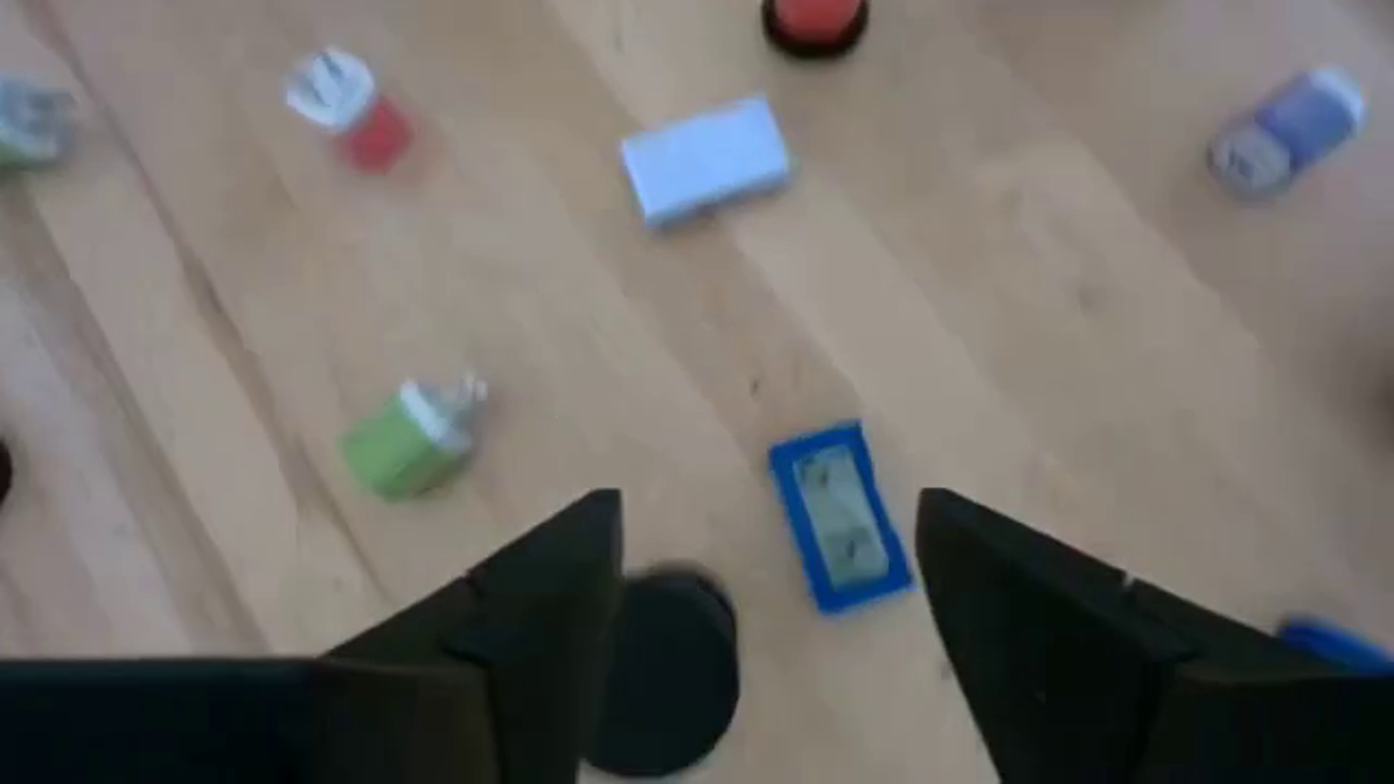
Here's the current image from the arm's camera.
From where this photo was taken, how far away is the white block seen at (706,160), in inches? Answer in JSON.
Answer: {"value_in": 11.0}
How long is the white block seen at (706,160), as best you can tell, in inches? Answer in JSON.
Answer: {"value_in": 2.4}
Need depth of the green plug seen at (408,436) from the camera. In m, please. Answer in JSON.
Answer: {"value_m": 0.247}
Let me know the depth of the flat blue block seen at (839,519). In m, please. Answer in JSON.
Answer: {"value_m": 0.252}
